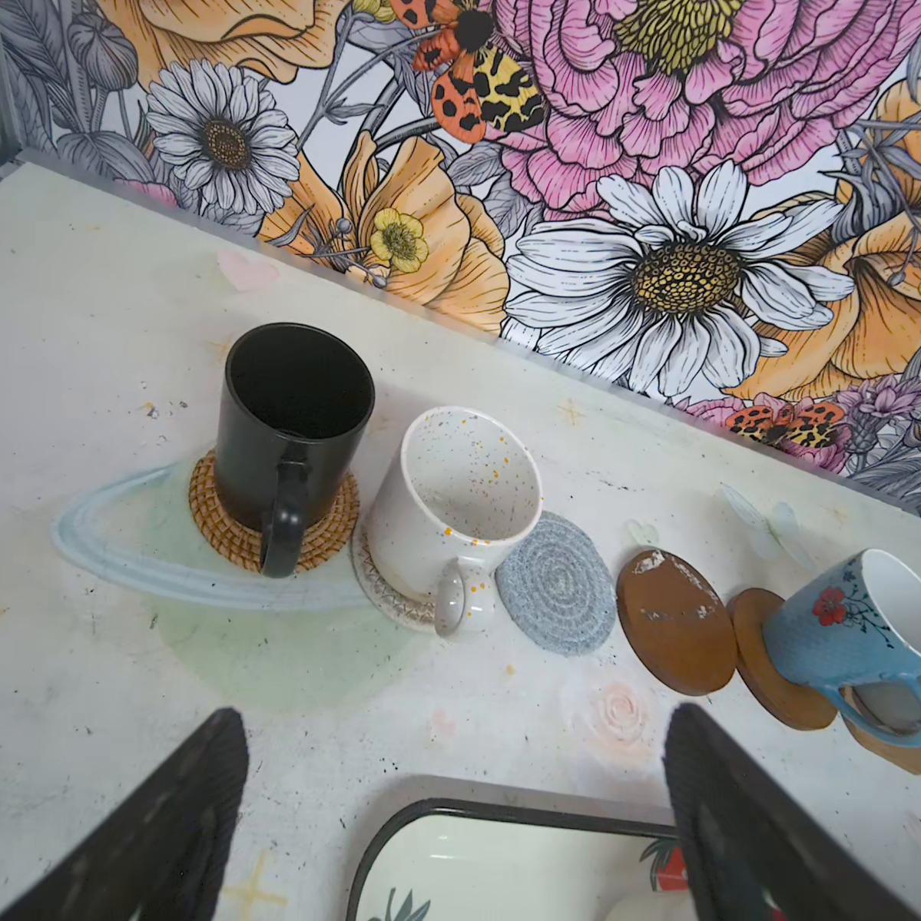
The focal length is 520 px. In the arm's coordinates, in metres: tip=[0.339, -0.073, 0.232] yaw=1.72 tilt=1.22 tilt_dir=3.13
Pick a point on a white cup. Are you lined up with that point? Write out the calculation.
White cup: pixel (486, 468)
Spot straight below the gripper: (274, 864)
Error right in the image: about 0.086 m
Error up in the image: about 0.195 m
Image right, in the arm's axes = (cos(yaw), sin(yaw)) = (cos(1.72), sin(1.72)) = (-0.149, 0.989)
Image up, in the arm's axes = (-sin(yaw), cos(yaw)) = (-0.989, -0.149)
Move = error right * image right + error up * image up = 0.086 * (-0.149, 0.989) + 0.195 * (-0.989, -0.149) = (-0.206, 0.056) m
Target = tip + move = (0.339, -0.073) + (-0.206, 0.056) = (0.133, -0.017) m
Length of the move = sqrt((-0.206)^2 + 0.056^2) = 0.213 m
Lined up (within 0.02 m)? 0.213 >= 0.02, so no
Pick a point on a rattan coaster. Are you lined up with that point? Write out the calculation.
Rattan coaster: pixel (235, 542)
Spot straight below the gripper: (274, 864)
Error right in the image: about -0.056 m
Error up in the image: about 0.146 m
Image right, in the arm's axes = (cos(yaw), sin(yaw)) = (cos(1.72), sin(1.72)) = (-0.149, 0.989)
Image up, in the arm's axes = (-sin(yaw), cos(yaw)) = (-0.989, -0.149)
Move = error right * image right + error up * image up = -0.056 * (-0.149, 0.989) + 0.146 * (-0.989, -0.149) = (-0.136, -0.077) m
Target = tip + move = (0.339, -0.073) + (-0.136, -0.077) = (0.203, -0.150) m
Length of the move = sqrt((-0.136)^2 + (-0.077)^2) = 0.156 m
Lined up (within 0.02 m)? 0.156 >= 0.02, so no
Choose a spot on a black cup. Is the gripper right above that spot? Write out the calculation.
Black cup: pixel (296, 382)
Spot straight below the gripper: (274, 864)
Error right in the image: about -0.045 m (measured in the arm's xy plane; from this camera angle, the point appears right of the landing spot)
Error up in the image: about 0.221 m
Image right, in the arm's axes = (cos(yaw), sin(yaw)) = (cos(1.72), sin(1.72)) = (-0.149, 0.989)
Image up, in the arm's axes = (-sin(yaw), cos(yaw)) = (-0.989, -0.149)
Move = error right * image right + error up * image up = -0.045 * (-0.149, 0.989) + 0.221 * (-0.989, -0.149) = (-0.212, -0.077) m
Target = tip + move = (0.339, -0.073) + (-0.212, -0.077) = (0.127, -0.150) m
Length of the move = sqrt((-0.212)^2 + (-0.077)^2) = 0.226 m
Lined up (within 0.02 m)? 0.226 >= 0.02, so no
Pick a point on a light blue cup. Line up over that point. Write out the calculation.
Light blue cup: pixel (859, 628)
Spot straight below the gripper: (274, 864)
Error right in the image: about 0.360 m
Error up in the image: about 0.122 m
Image right, in the arm's axes = (cos(yaw), sin(yaw)) = (cos(1.72), sin(1.72)) = (-0.149, 0.989)
Image up, in the arm's axes = (-sin(yaw), cos(yaw)) = (-0.989, -0.149)
Move = error right * image right + error up * image up = 0.360 * (-0.149, 0.989) + 0.122 * (-0.989, -0.149) = (-0.174, 0.338) m
Target = tip + move = (0.339, -0.073) + (-0.174, 0.338) = (0.165, 0.265) m
Length of the move = sqrt((-0.174)^2 + 0.338^2) = 0.380 m
Lined up already (within 0.02 m)? 0.380 >= 0.02, so no
